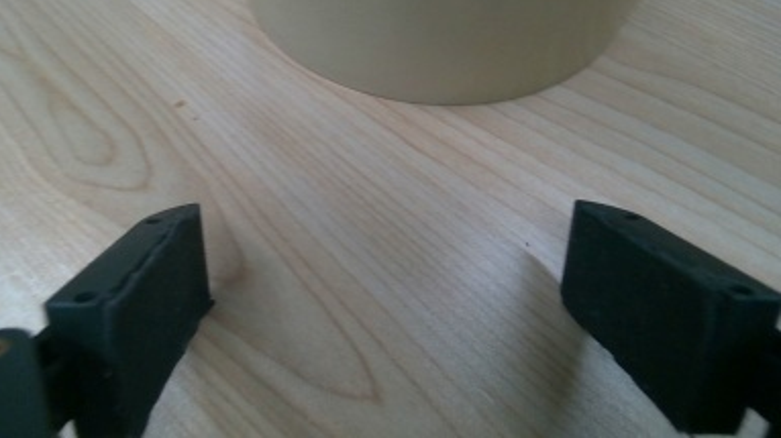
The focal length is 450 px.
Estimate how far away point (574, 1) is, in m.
0.105
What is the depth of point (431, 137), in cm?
12.2
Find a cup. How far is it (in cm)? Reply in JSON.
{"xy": [431, 25], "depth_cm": 10.5}
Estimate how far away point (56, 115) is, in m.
0.126
